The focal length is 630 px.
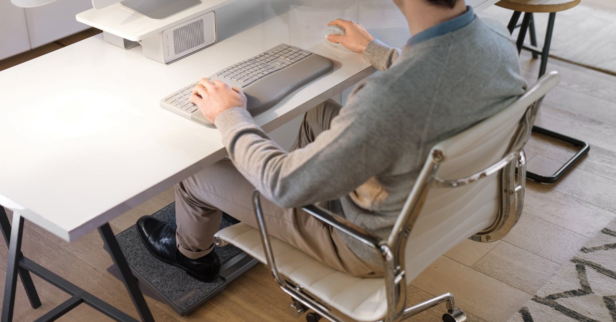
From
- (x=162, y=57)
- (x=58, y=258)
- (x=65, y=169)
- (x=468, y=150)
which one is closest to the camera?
(x=468, y=150)

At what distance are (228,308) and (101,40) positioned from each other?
91cm

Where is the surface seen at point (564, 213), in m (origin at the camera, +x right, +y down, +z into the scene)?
(0.97, 0.20, 2.37)

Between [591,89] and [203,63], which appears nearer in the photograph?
[203,63]

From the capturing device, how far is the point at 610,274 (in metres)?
2.09

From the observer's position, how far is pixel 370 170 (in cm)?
113

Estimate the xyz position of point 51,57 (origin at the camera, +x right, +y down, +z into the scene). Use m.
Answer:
(-0.73, -0.30, 1.79)

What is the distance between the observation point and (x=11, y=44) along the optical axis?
349 centimetres

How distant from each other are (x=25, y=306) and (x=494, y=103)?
5.18ft

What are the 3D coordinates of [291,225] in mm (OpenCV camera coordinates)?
(-38, 147, 1431)

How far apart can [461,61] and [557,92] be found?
234 centimetres

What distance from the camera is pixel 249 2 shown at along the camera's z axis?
2.18 m

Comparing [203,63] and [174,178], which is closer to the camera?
[174,178]

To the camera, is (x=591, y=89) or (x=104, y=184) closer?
(x=104, y=184)

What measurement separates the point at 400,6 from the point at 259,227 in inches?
21.6

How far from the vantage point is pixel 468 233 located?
4.72 ft

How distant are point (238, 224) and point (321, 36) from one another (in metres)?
0.68

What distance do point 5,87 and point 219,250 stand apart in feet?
2.93

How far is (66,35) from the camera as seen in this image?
3810 mm

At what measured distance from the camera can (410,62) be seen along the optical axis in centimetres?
112

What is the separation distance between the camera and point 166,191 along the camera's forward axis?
250 centimetres

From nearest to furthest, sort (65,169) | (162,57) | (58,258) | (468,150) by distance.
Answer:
(468,150) → (65,169) → (162,57) → (58,258)

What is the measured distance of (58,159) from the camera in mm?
1328
